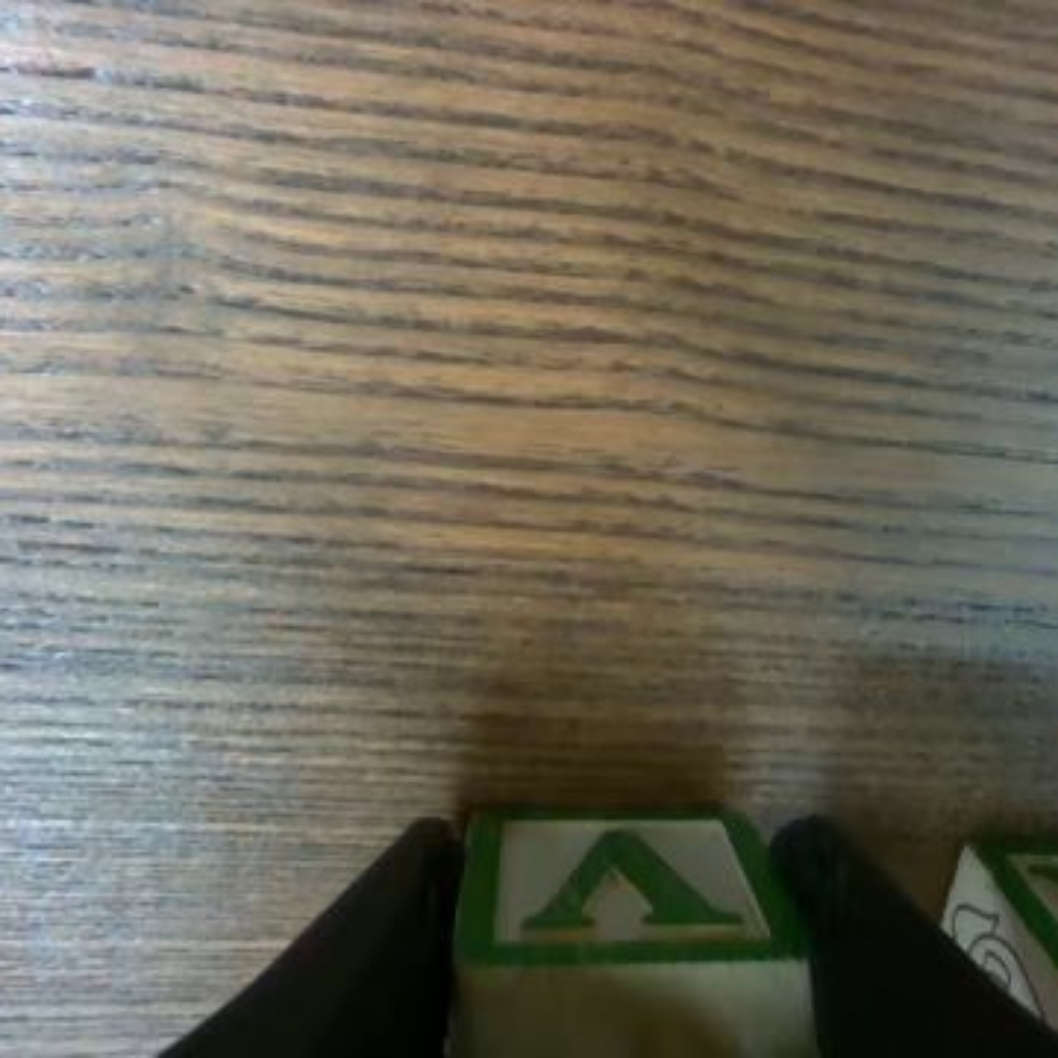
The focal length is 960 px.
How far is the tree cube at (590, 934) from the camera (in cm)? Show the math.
True size ~ 2.9 cm
Edge pixels: (456, 934), (800, 934)
Size in pixels = 800 - 456 = 344 px
Distance from the camera = focal length * true size / size in pixels = 960 * 2.9 / 344 = 8.1 cm
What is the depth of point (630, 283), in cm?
8.7
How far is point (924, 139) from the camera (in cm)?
8.6
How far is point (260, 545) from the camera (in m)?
0.090
